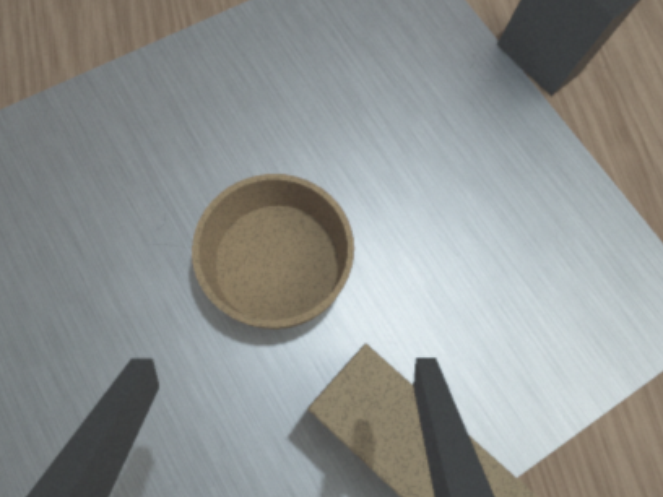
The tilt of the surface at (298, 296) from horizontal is 0°.
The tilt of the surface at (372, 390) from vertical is 90°.
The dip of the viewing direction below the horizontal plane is 71°.
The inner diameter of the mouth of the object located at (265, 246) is 8.0 cm.
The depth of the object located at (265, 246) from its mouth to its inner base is 2.9 cm.
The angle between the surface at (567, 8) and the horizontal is 90°.
